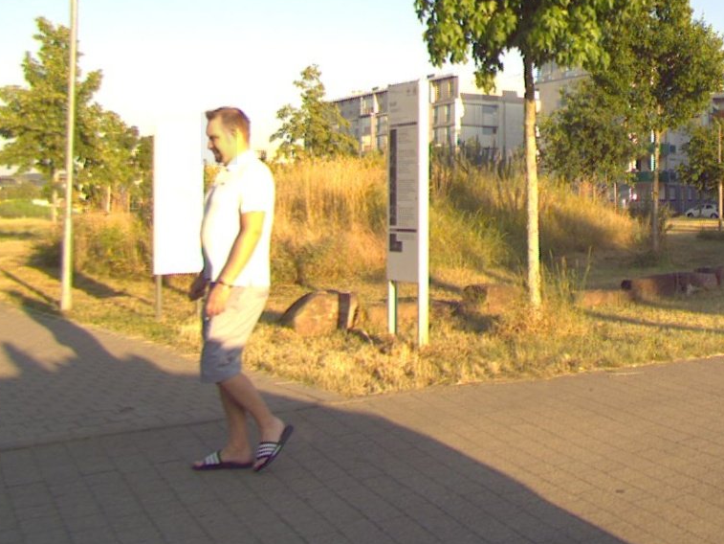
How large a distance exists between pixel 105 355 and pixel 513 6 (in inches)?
173

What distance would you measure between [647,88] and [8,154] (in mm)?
19286

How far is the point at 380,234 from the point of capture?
15.2 m

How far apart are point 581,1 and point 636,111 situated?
11.9 meters

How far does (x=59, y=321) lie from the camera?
10.7m

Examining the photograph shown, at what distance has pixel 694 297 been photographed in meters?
11.3

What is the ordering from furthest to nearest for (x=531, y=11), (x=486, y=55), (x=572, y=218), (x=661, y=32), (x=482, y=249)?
(x=572, y=218)
(x=661, y=32)
(x=482, y=249)
(x=486, y=55)
(x=531, y=11)

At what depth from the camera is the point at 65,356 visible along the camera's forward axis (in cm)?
825

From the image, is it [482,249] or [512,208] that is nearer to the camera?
[482,249]

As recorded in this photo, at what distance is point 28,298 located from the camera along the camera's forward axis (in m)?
13.3

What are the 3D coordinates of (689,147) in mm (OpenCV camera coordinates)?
(11114, -4051, 30916)

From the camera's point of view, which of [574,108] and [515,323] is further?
[574,108]

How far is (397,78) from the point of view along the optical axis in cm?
791

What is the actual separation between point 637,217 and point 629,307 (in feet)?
48.3

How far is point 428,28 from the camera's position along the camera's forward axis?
849cm

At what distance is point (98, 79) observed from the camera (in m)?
31.0

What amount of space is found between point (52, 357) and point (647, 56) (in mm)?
14323

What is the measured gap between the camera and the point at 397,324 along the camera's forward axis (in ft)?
30.2

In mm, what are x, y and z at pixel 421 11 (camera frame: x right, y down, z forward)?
(548, -2303, 8683)

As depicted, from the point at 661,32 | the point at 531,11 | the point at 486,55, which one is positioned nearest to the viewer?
the point at 531,11

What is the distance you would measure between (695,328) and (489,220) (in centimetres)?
1072

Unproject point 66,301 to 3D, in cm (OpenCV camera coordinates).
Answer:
(-342, 30, 1250)

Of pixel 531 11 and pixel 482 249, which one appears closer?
pixel 531 11
